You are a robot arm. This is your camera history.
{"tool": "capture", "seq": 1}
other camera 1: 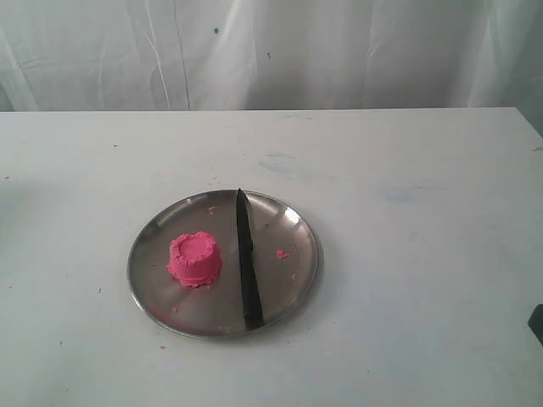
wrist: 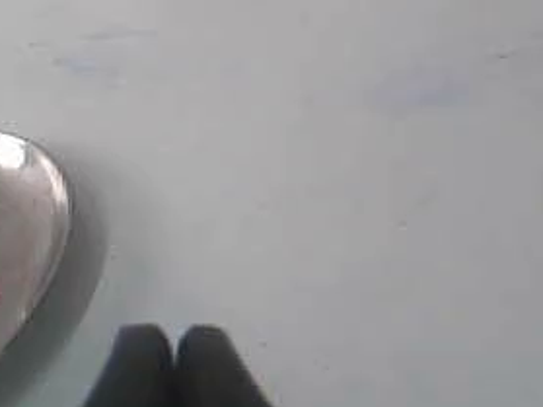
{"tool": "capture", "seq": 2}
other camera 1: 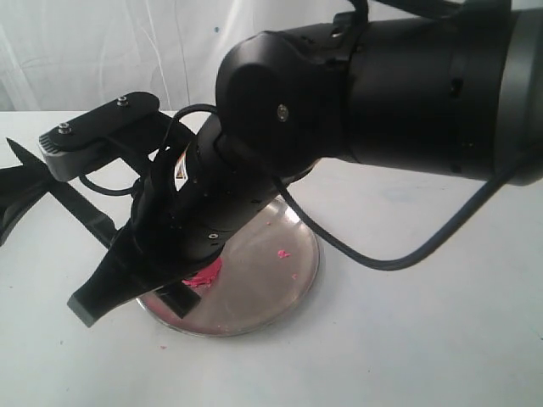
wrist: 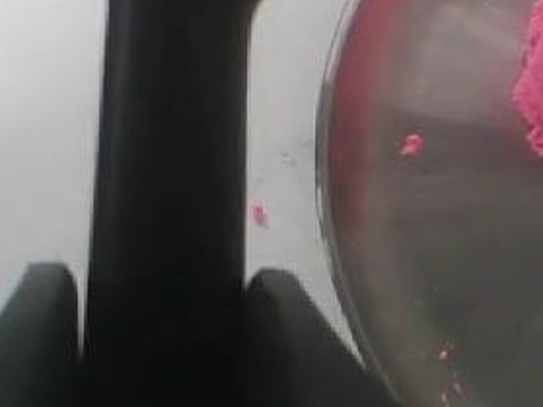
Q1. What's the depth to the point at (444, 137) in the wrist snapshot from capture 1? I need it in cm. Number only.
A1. 47.5

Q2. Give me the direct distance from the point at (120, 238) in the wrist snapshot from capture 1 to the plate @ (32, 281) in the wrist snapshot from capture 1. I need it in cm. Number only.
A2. 4.8

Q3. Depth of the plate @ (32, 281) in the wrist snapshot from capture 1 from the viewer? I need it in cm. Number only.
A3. 44.6

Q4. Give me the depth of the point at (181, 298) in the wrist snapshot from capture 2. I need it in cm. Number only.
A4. 11.6

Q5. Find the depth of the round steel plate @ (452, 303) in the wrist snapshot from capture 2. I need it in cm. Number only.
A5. 32.4

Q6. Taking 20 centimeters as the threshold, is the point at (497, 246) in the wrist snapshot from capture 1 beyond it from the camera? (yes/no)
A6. yes

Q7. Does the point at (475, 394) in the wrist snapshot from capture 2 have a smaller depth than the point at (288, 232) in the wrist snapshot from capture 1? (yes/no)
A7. yes

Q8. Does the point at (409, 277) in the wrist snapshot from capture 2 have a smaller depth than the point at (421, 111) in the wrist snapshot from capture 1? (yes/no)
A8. yes

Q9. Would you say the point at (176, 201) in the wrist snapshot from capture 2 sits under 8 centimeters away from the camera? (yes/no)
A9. no

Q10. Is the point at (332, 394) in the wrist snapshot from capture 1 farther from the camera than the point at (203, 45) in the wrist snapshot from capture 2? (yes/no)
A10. yes

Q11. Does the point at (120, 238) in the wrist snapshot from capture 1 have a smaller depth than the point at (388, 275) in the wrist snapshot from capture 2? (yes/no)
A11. no

